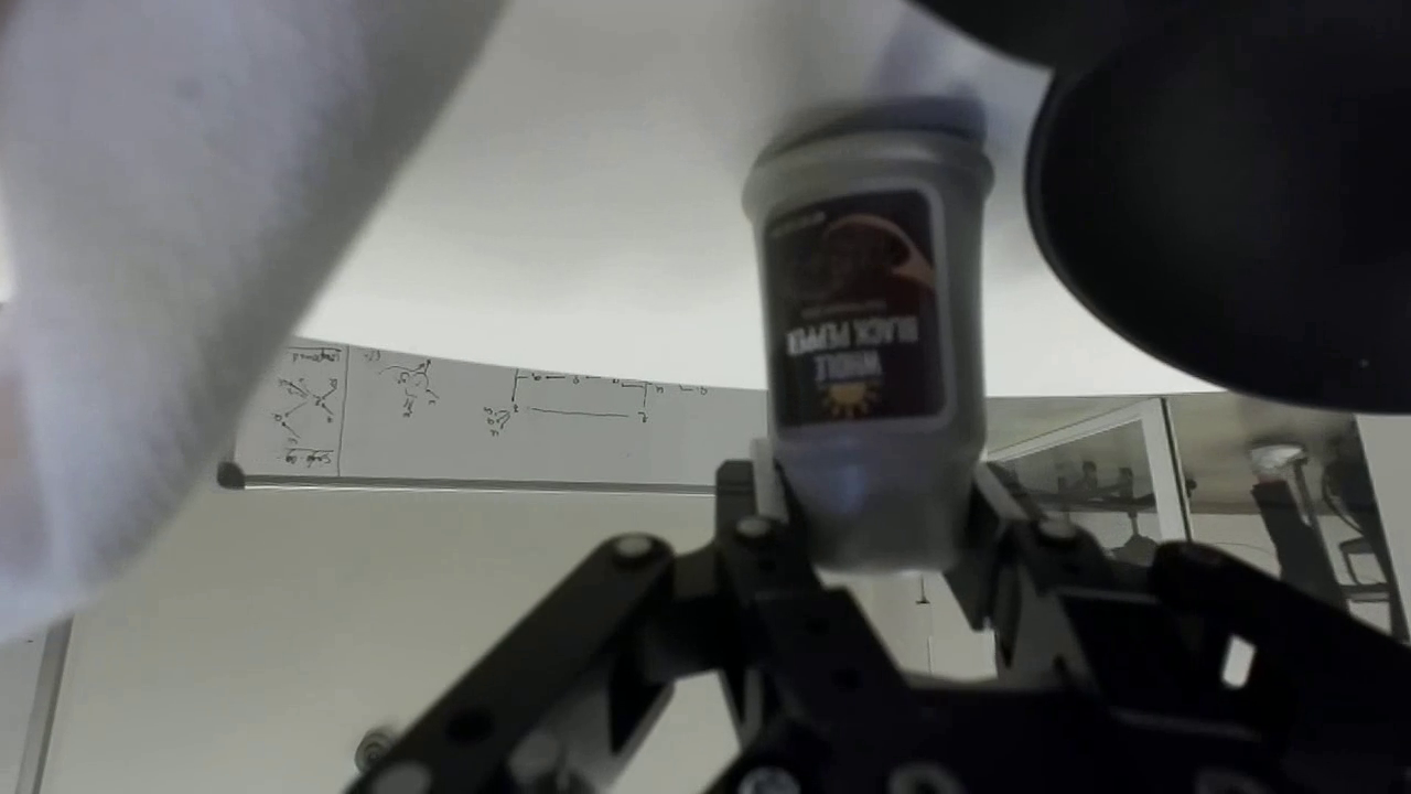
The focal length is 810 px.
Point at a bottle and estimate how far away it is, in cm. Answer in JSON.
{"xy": [871, 332], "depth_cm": 13.5}
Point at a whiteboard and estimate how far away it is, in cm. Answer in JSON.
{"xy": [573, 447], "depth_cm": 137.8}
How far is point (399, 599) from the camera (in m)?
1.264
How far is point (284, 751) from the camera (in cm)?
117.0
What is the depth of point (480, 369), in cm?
137.5
